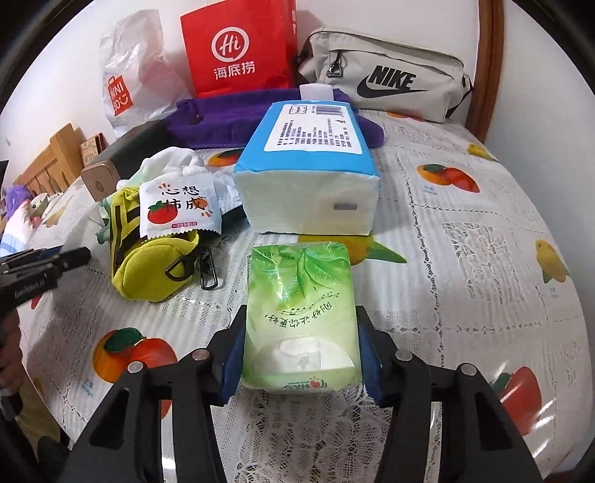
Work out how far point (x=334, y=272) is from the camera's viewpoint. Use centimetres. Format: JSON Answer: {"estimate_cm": 11}
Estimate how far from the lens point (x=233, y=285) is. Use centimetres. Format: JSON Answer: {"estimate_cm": 14}
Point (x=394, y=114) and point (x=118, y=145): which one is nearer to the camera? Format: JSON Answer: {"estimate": "point (x=118, y=145)"}
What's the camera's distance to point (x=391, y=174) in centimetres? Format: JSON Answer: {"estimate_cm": 22}
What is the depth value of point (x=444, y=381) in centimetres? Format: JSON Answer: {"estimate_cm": 6}
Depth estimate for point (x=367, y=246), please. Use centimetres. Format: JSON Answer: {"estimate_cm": 16}
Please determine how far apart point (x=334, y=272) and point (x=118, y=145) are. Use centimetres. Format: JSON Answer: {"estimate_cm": 30}
